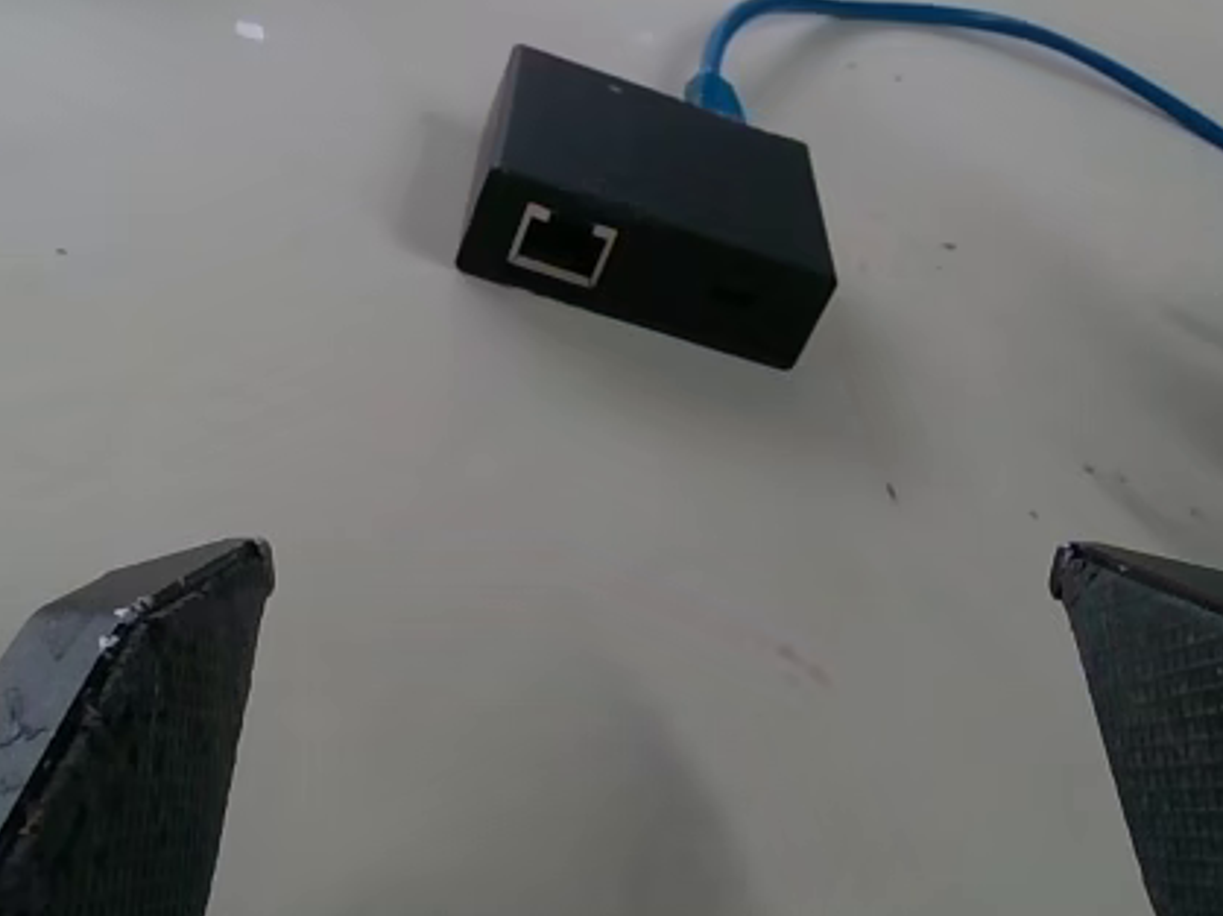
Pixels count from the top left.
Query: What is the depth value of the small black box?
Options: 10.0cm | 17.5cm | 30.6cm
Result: 17.5cm
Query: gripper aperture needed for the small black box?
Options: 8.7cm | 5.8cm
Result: 5.8cm
